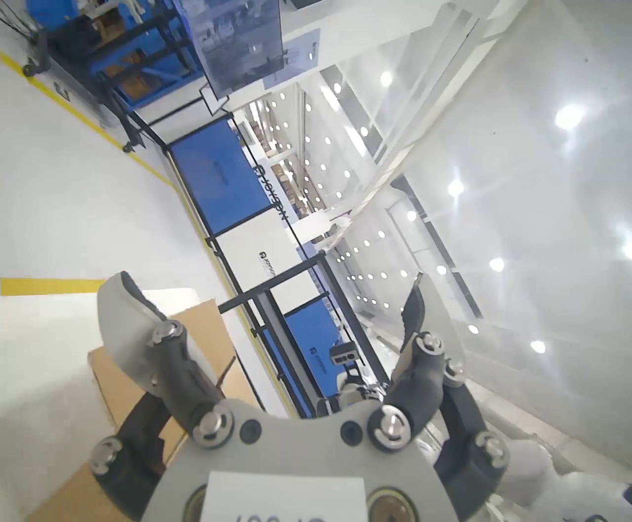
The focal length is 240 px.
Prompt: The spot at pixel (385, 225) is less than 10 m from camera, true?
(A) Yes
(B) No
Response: A

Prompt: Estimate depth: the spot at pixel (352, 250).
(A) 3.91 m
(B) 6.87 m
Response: B

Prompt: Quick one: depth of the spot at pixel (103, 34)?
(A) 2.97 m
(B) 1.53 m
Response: B

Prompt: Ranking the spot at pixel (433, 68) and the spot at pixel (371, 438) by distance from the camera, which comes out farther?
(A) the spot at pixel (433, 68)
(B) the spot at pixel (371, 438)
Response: A

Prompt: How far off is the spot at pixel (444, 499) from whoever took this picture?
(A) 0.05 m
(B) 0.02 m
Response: A

